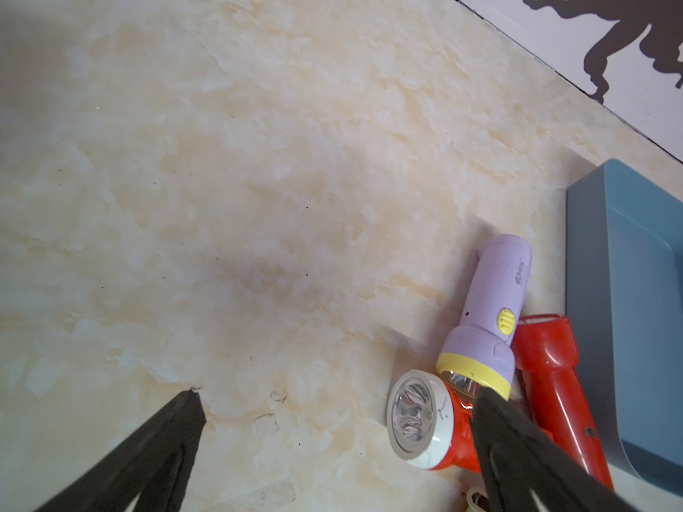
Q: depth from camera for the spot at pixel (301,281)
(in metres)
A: 0.199 meters.
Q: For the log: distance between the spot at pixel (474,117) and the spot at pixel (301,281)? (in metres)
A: 0.252 meters.
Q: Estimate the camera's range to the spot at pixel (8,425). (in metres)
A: 0.133 meters.
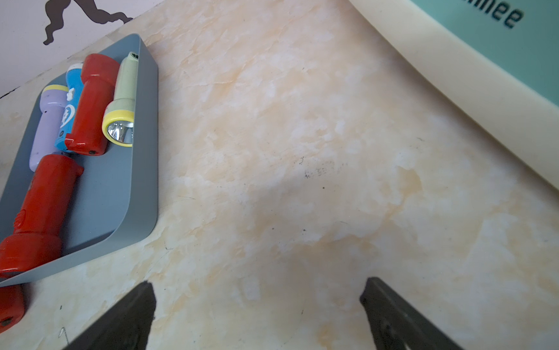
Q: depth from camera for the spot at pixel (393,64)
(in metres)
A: 0.207 meters.
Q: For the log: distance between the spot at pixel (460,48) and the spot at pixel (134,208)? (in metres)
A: 0.258 meters.
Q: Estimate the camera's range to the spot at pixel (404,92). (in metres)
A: 0.194 meters.
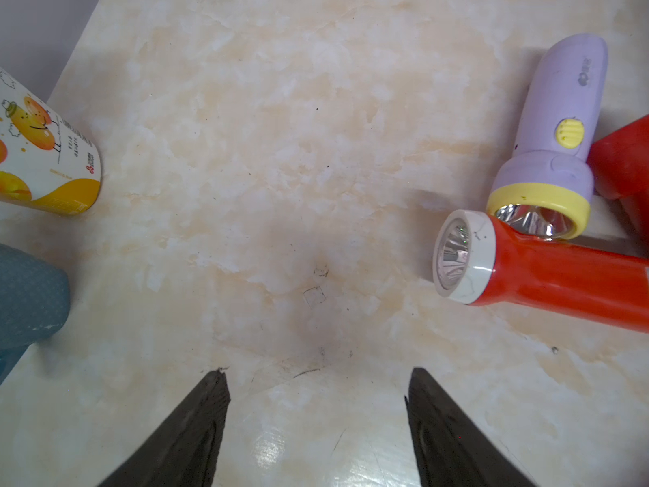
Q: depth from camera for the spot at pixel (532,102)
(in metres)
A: 0.172 meters.
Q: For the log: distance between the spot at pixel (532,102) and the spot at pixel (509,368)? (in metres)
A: 0.151 meters.
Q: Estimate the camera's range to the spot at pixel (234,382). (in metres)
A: 0.172 meters.
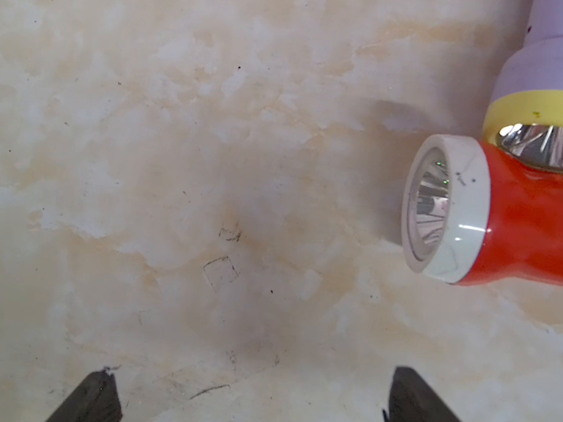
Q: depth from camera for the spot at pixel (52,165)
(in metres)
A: 0.187 meters.
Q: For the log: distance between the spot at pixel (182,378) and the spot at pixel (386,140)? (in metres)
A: 0.127 meters.
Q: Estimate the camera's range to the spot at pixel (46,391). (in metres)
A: 0.173 meters.
